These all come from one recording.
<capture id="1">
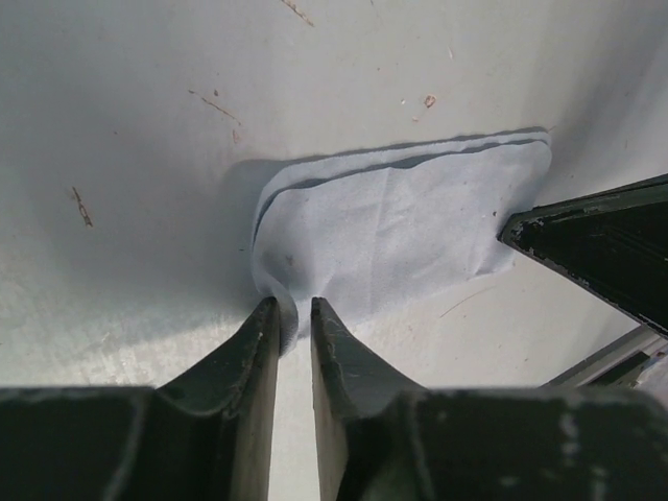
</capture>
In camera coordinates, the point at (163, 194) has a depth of 11cm.
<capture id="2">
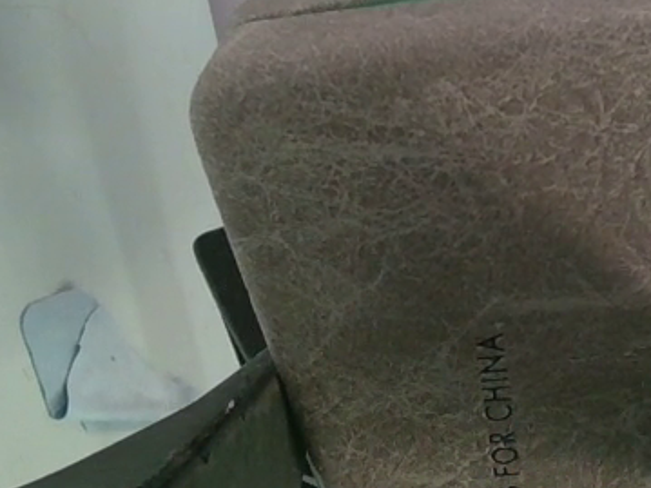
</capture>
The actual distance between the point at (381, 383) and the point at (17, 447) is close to 33cm.
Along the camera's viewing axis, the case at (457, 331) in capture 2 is 12cm out.
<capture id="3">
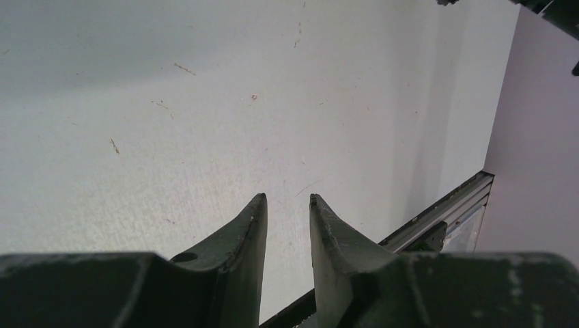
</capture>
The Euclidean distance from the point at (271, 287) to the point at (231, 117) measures 19cm.
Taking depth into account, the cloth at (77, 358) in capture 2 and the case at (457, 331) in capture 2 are 39cm apart.
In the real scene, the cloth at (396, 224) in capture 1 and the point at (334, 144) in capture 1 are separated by 4cm, point to point.
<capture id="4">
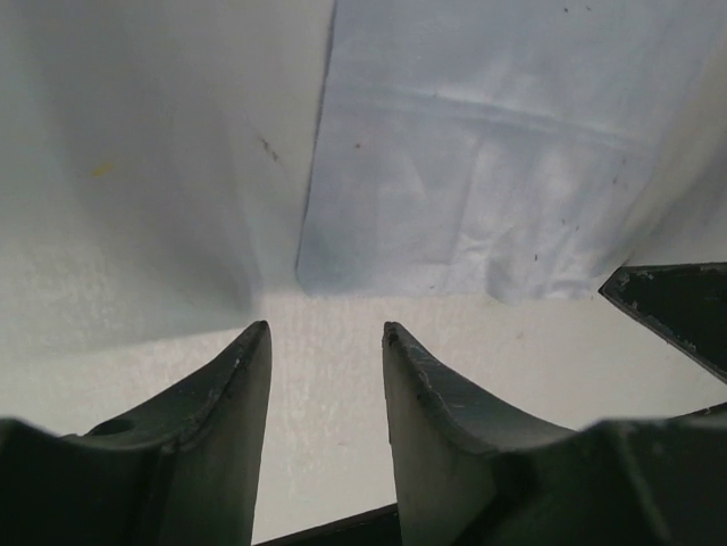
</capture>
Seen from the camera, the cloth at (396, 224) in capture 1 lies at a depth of 16cm.
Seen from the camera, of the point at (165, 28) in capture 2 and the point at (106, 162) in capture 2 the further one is the point at (165, 28) in capture 2.
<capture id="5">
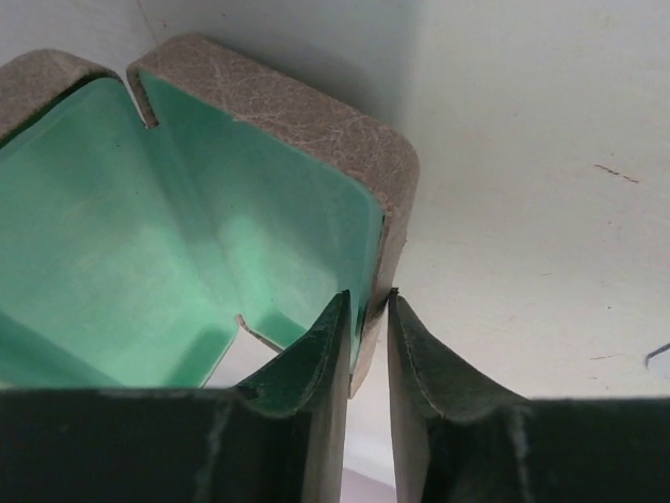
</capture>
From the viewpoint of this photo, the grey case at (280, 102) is 9cm away.
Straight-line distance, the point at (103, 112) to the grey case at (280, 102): 4cm.
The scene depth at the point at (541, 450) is 3cm.
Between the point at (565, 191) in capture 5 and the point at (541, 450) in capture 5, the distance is 9cm.
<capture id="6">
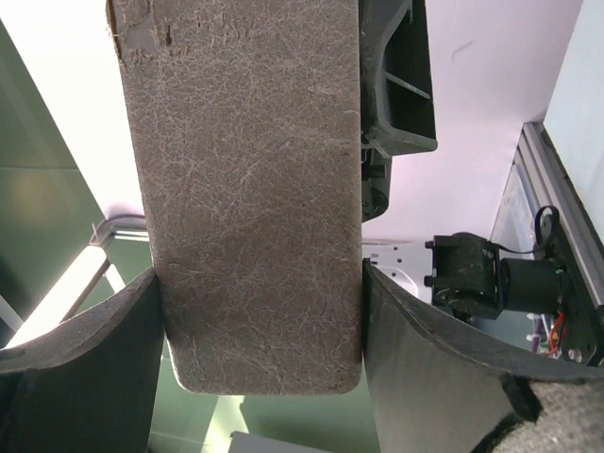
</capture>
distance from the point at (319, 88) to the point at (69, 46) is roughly 88cm
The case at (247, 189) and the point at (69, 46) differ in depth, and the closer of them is the case at (247, 189).
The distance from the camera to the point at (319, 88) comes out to 11cm.
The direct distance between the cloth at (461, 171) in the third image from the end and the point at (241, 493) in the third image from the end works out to 12cm.
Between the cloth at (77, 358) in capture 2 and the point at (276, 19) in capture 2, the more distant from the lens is the cloth at (77, 358) in capture 2.
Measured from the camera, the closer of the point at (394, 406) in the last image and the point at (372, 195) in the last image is the point at (394, 406) in the last image.
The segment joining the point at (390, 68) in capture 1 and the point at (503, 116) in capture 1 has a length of 6cm.
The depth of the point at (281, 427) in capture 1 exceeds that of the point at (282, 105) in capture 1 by 8cm.
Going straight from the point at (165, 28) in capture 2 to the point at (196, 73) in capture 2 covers 5cm.
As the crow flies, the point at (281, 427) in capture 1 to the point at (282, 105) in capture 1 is 14cm.
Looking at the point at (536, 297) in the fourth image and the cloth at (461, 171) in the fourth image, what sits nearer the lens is the cloth at (461, 171) in the fourth image.
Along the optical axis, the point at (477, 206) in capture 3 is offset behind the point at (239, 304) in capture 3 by 58cm.
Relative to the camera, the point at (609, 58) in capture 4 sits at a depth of 16cm.
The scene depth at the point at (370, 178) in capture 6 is 32cm.
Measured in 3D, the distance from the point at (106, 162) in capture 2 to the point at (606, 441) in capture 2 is 46cm.
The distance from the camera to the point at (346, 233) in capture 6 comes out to 12cm.
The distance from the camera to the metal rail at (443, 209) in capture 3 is 54cm.
